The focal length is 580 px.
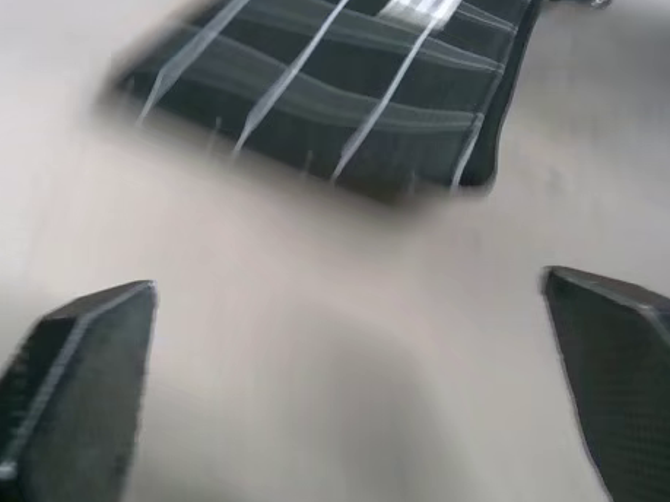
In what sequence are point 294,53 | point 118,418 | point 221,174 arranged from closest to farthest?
point 118,418, point 221,174, point 294,53

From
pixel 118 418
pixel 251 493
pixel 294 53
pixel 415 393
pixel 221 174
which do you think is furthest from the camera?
pixel 294 53

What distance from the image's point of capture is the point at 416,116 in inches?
7.44

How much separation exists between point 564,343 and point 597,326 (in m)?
0.012

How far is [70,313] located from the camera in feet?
0.247

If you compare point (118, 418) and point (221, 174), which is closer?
point (118, 418)

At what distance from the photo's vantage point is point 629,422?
0.075 metres

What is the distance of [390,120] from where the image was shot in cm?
18.6

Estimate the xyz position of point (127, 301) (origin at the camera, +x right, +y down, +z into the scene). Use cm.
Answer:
(-3.1, 0.8, 8.4)

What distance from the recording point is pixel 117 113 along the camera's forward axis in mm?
176

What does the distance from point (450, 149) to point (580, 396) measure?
0.364ft

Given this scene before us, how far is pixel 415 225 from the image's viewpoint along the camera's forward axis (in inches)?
6.89

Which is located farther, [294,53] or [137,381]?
[294,53]

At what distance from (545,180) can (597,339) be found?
13.4 cm

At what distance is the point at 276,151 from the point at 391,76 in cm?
5.1

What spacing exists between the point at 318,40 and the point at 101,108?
0.258 feet

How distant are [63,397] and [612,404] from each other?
70 millimetres

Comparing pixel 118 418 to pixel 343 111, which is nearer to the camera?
pixel 118 418

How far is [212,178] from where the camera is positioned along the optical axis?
16.8 cm

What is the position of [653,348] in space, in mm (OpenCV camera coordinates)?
(38, 12, 71)

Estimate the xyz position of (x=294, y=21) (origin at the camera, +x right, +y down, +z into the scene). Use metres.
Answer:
(-0.015, -0.083, 0.209)

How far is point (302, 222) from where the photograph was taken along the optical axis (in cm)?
16.6

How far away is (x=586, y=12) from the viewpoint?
305mm
